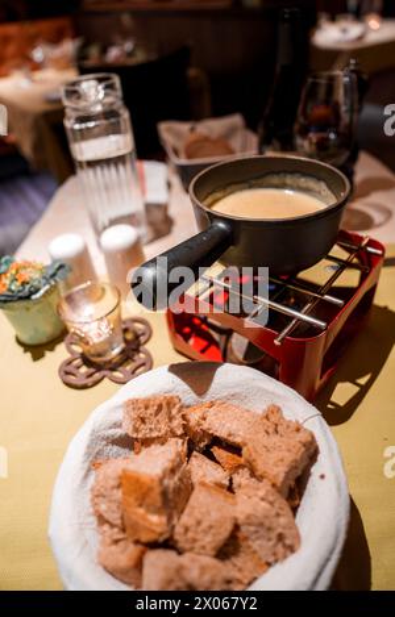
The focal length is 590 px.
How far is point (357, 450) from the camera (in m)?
0.564
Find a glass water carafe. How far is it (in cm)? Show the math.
Position in the image: (104, 150)
Edge pixels: (87, 75), (142, 238)
Span in pixels = √((142 − 87)² + (238 − 75)²) = 172 px
Physical span ≈ 26.4 cm
Distance from the camera = focal length × physical span ÷ span in pixels = 590 × 26.4 ÷ 172 = 90.6 cm
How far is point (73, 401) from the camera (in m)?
0.636
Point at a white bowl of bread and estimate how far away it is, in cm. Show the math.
Position in the image: (202, 488)
Edge pixels: (54, 499), (344, 475)
Span in pixels = √((344 − 54)² + (499 − 475)²) = 291 px
Physical span ≈ 23.1 cm
Distance from the camera = focal length × physical span ÷ span in pixels = 590 × 23.1 ÷ 291 = 46.8 cm
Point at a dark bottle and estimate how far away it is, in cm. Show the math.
Position in the image: (285, 83)
Edge pixels: (274, 149), (298, 8)
Span in pixels = √((298 − 274)² + (149 − 8)²) = 143 px
Physical span ≈ 21.9 cm
Distance from the camera = focal length × physical span ÷ span in pixels = 590 × 21.9 ÷ 143 = 90.4 cm
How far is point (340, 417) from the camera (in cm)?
59.5
